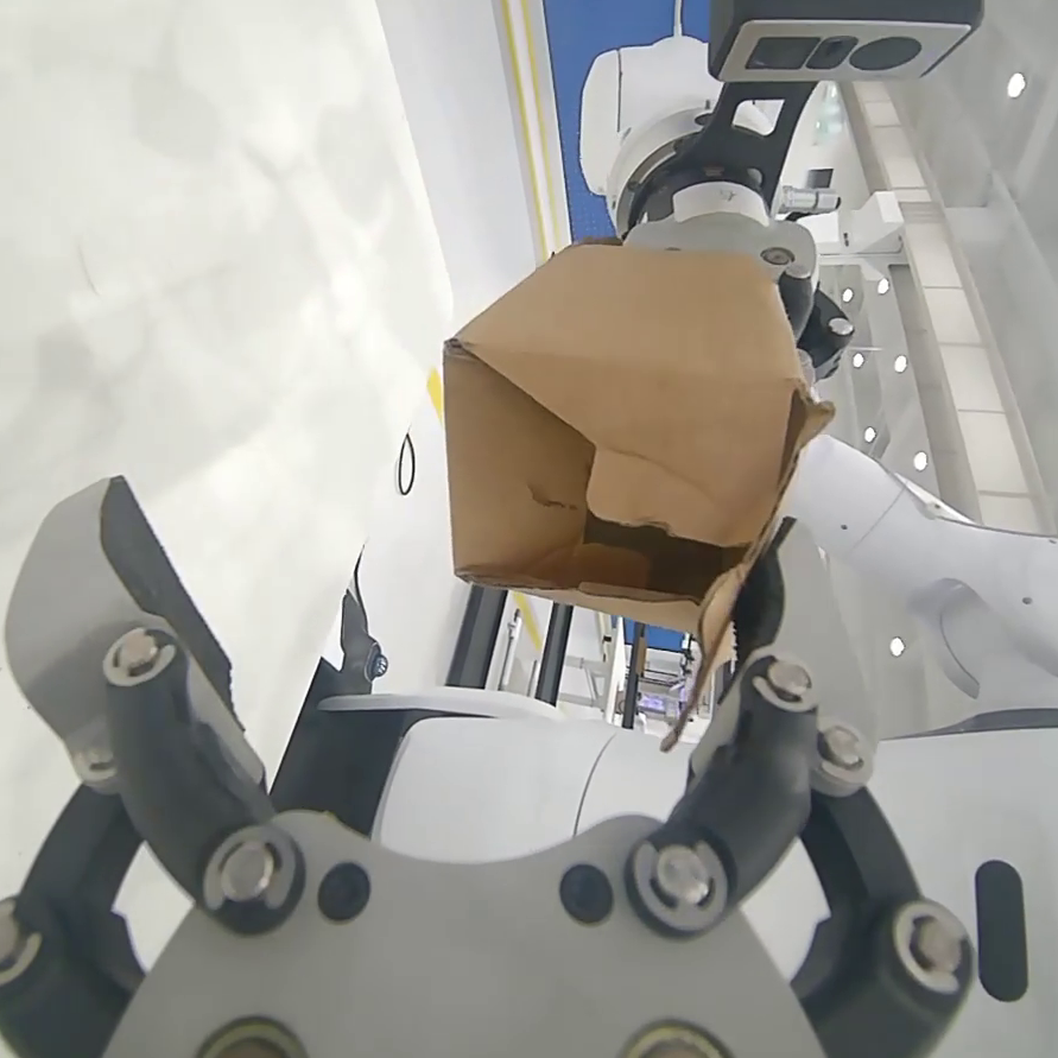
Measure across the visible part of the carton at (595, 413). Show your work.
Real size ≈ 8.1 cm
Endpoints: (443, 368), (792, 473)
Size in pixels = √((792 - 443)² + (473 - 368)²) = 364 px
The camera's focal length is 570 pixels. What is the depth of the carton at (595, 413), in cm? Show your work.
Distance from the camera = focal length · real size / size in pixels = 570 · 8.1 / 364 = 12.7 cm
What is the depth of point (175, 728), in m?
0.068
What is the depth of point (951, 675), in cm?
46.9
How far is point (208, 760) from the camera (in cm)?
6.7
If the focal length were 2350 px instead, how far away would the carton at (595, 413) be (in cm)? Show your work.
Distance from the camera = focal length · real size / size in pixels = 2350 · 8.1 / 364 = 52.3 cm
